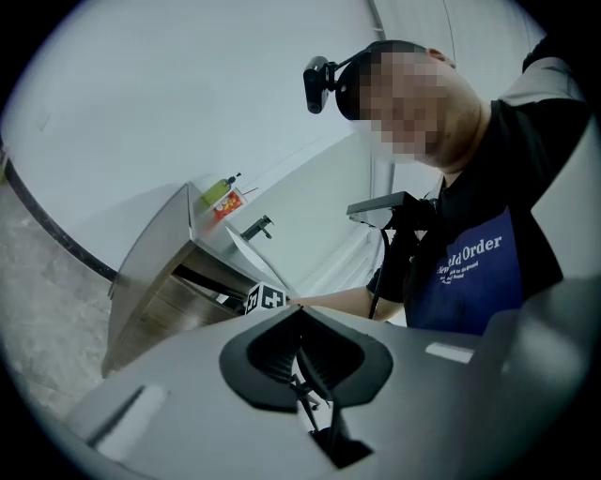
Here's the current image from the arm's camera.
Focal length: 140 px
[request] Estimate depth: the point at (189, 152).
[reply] 1.5 ft
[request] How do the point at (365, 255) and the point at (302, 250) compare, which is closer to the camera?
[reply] the point at (302, 250)
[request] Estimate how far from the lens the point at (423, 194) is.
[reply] 4.9 ft
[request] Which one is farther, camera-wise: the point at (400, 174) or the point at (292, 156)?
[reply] the point at (400, 174)
